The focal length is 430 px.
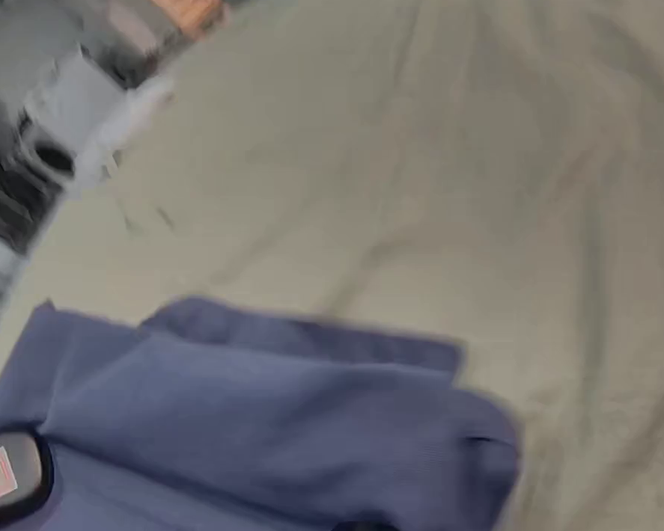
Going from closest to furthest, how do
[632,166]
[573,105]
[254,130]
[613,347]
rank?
[613,347], [632,166], [573,105], [254,130]

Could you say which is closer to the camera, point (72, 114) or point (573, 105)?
point (573, 105)

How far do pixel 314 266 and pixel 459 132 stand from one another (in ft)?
0.326

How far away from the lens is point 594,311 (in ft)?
0.399

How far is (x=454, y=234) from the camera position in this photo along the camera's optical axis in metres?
0.171

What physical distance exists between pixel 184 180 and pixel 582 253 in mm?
350

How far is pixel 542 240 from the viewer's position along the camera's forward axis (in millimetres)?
146

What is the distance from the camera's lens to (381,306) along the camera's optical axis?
172 mm

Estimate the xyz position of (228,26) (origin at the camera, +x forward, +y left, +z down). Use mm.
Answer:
(835, 229, -527)

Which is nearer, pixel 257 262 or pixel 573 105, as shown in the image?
pixel 573 105

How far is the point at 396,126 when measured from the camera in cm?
23.4

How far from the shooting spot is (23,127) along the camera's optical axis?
216.0cm

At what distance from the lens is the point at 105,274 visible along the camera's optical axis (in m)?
0.401

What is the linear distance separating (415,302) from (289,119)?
214mm

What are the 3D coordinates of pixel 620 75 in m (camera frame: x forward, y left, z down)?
(0.166, -0.136, -0.100)

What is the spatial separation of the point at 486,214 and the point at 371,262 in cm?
5.4

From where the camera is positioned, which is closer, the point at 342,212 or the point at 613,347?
the point at 613,347

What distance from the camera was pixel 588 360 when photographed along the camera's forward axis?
0.116 metres

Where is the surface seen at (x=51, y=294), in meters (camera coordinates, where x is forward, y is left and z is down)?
(0.547, 0.416, 0.025)

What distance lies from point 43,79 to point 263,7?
2.224m

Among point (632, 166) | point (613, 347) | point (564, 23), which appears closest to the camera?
point (613, 347)

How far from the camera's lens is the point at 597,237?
133mm

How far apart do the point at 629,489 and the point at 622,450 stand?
0.012m
